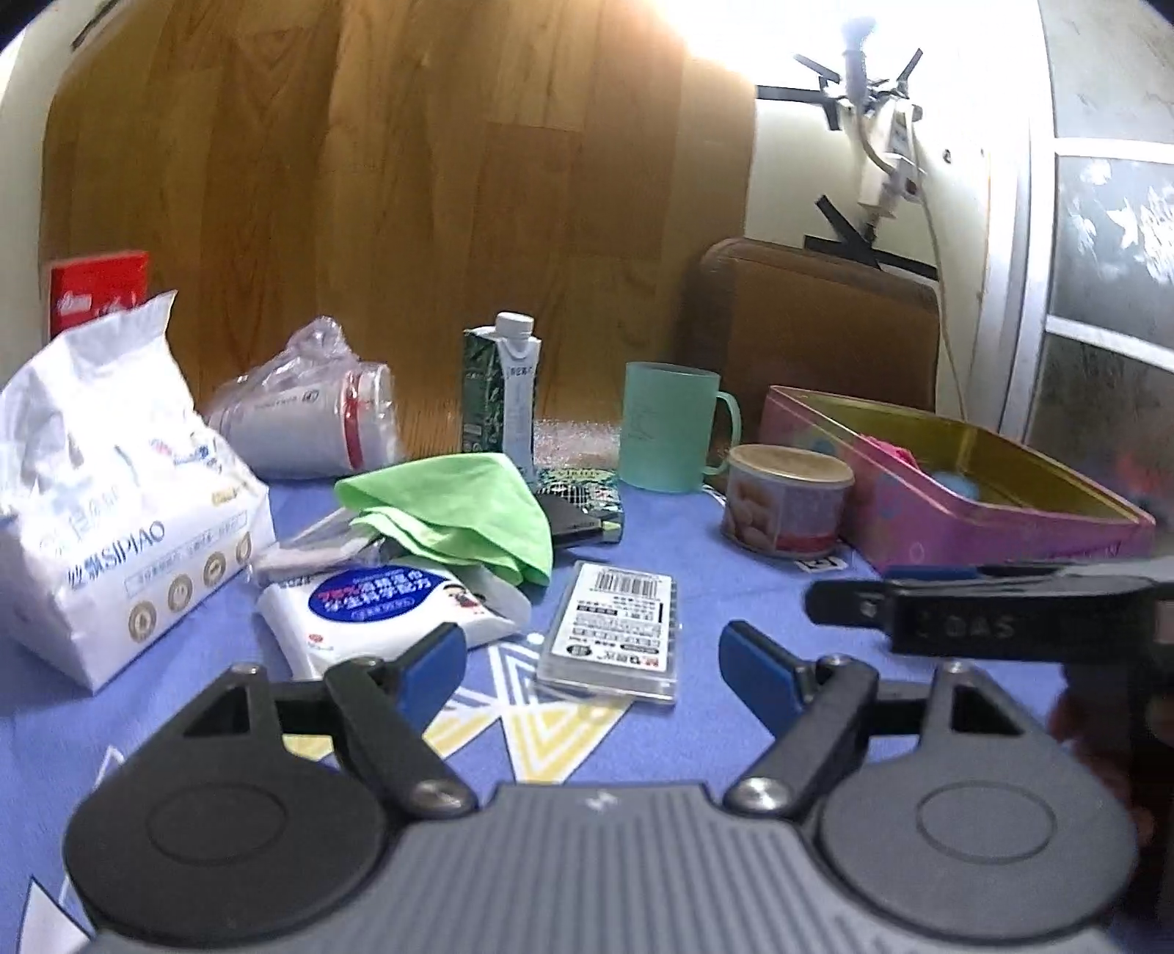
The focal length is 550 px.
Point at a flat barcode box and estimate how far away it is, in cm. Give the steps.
Location: (613, 632)
Edge pixels: (553, 622), (677, 643)
Size in the image = sqrt((677 - 553)^2 + (643 - 622)^2) = 126 px
Real size ≈ 5.2 cm
Depth = focal length * real size / size in the image = 550 * 5.2 / 126 = 22.7 cm
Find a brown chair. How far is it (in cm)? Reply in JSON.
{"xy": [815, 316], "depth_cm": 51.4}
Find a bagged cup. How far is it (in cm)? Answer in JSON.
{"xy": [309, 419], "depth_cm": 35.5}
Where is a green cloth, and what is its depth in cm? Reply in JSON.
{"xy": [456, 514], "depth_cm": 26.1}
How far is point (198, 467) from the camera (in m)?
0.22
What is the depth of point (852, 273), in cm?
51.6
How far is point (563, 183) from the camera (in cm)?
43.2
